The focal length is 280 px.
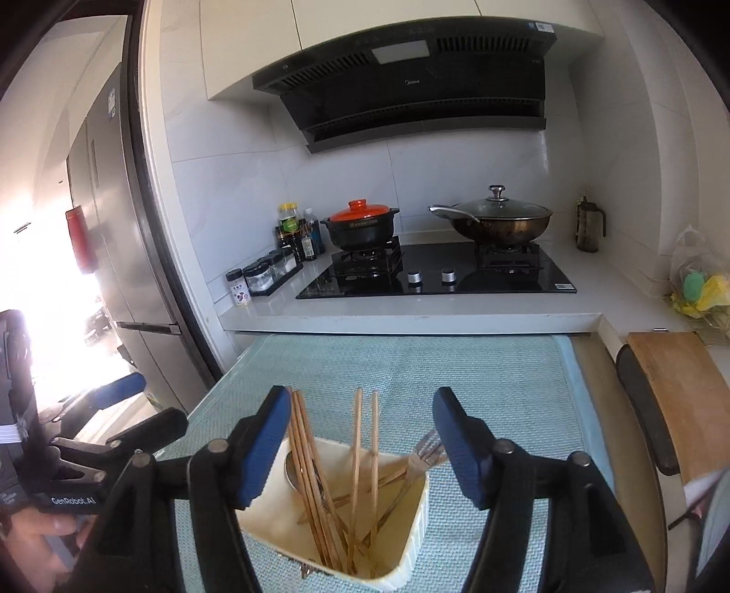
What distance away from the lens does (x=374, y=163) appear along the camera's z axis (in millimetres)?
966

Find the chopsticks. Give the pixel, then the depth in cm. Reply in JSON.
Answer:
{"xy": [306, 461], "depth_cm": 26.3}

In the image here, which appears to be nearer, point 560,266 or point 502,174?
point 560,266

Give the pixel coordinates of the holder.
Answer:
(409,556)

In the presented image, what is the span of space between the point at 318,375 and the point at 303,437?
29.0 centimetres

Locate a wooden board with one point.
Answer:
(679, 400)

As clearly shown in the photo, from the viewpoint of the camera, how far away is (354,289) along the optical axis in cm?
75.2

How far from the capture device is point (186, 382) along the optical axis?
3.301 ft

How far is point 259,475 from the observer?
7.9 cm

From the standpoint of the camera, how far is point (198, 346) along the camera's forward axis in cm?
79.8

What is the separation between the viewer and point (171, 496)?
63 mm

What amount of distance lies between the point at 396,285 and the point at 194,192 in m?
0.657

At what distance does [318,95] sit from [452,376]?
92.2 cm

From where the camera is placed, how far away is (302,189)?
1096mm

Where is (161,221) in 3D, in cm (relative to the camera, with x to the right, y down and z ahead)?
(-54.2, -25.6, 59.0)

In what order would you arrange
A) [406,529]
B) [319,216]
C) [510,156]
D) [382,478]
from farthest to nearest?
[319,216] > [510,156] > [382,478] > [406,529]

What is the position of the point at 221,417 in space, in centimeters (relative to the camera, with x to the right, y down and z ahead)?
(-28.1, 20.4, 48.8)

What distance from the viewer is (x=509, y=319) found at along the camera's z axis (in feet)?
1.700

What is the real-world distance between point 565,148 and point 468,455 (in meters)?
1.151

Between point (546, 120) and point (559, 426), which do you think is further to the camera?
point (546, 120)
